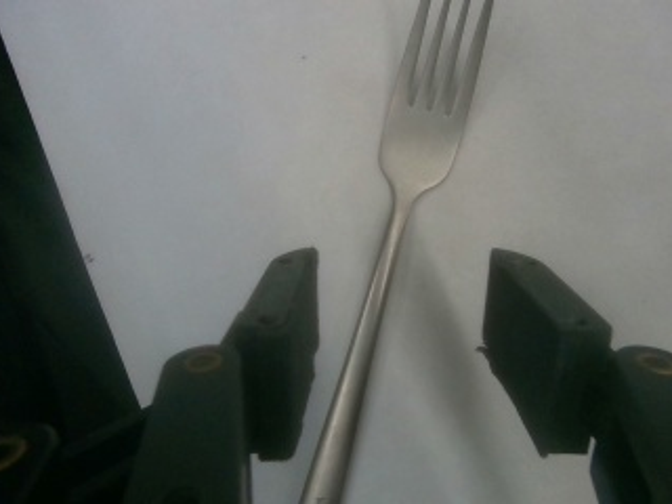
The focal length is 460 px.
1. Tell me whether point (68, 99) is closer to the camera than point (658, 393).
no
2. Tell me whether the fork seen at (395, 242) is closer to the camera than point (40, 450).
no
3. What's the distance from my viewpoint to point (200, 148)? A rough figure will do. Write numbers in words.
fifteen centimetres
